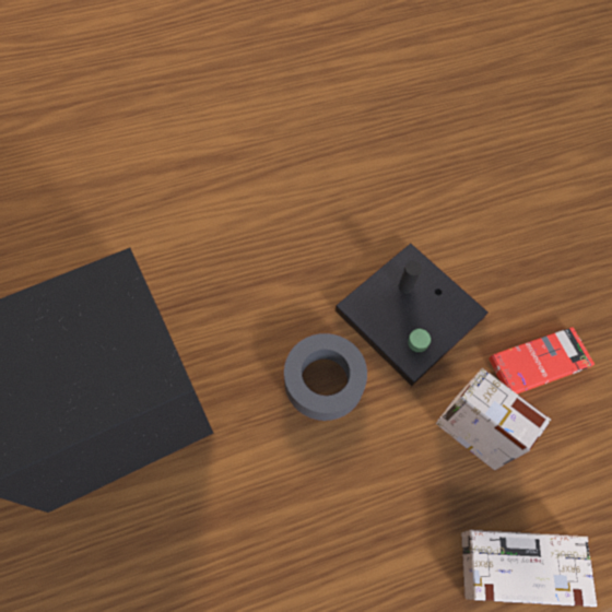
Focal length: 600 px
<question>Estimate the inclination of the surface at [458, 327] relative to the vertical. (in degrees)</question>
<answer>approximately 90 deg</answer>
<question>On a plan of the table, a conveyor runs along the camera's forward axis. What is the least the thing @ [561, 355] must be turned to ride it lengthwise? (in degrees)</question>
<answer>approximately 66 deg</answer>
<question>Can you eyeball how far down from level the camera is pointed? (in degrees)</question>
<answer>approximately 65 deg</answer>
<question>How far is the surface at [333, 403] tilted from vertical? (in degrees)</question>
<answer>approximately 90 deg</answer>
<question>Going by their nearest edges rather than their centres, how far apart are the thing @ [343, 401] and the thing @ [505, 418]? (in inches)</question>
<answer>approximately 2.0 inches</answer>
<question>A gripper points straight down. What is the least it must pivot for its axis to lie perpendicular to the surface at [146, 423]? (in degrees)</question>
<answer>approximately 90 deg</answer>
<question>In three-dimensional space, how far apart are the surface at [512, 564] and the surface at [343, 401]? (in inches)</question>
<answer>approximately 5.3 inches</answer>
